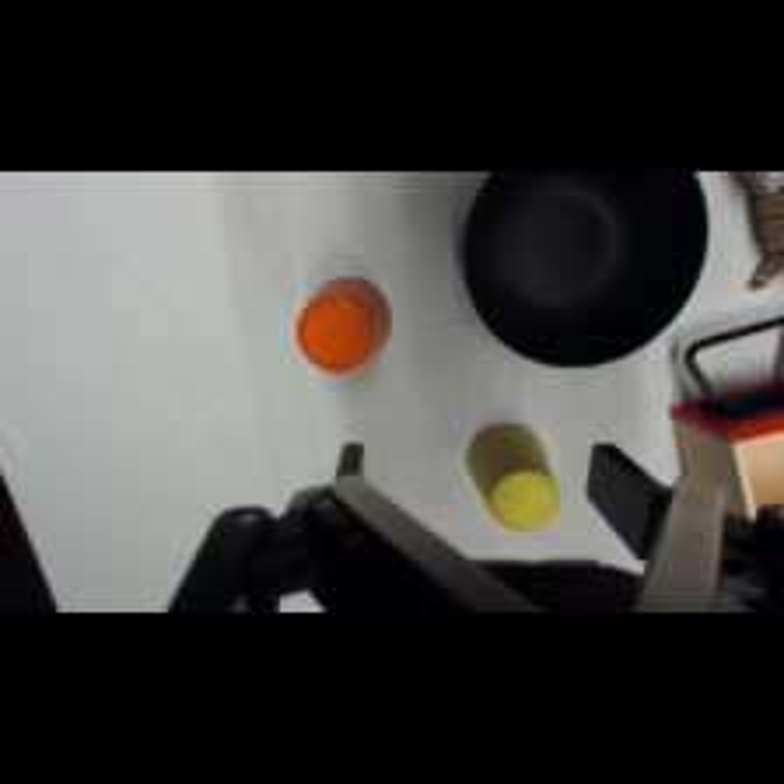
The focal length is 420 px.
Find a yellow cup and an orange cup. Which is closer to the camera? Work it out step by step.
Yellow cup: at (509, 467), depth: about 35.7 cm
Orange cup: at (348, 323), depth: about 31.4 cm
Compare the depths: 31.4 < 35.7
Closer: orange cup
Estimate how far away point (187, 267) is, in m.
0.388
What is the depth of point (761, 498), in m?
0.421
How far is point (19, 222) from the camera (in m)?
0.383
